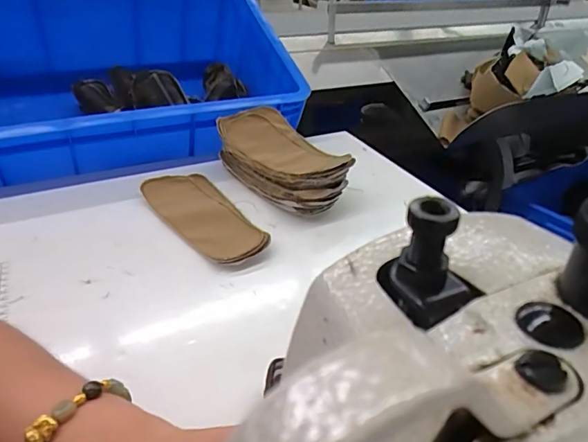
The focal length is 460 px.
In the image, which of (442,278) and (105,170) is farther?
(105,170)

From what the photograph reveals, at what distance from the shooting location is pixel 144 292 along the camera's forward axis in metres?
0.426

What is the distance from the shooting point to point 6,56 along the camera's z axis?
786 mm

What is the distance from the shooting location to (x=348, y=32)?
1160 mm

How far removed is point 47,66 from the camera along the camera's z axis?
83.0 cm

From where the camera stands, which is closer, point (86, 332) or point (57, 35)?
point (86, 332)

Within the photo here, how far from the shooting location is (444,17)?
1.258m

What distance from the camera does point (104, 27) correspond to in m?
0.834

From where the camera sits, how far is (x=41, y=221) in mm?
514

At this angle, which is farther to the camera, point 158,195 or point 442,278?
point 158,195

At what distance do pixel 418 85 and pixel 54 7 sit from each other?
826 millimetres

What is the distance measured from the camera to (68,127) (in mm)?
563

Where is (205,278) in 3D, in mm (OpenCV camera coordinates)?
(-84, 55, 439)

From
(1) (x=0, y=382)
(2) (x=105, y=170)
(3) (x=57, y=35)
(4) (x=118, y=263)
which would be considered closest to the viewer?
(1) (x=0, y=382)

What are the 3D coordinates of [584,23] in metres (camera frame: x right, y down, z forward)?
(0.915, -0.623, 1.461)

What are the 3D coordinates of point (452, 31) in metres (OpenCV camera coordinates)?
(0.431, -0.514, 1.258)

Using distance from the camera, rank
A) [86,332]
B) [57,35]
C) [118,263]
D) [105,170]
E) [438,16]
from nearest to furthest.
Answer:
[86,332] → [118,263] → [105,170] → [57,35] → [438,16]

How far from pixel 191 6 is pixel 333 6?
0.379 meters

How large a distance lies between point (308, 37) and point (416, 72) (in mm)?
287

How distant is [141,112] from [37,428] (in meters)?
0.439

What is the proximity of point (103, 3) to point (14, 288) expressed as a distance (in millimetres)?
574

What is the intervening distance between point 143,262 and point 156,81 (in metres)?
0.397

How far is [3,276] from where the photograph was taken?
430 millimetres
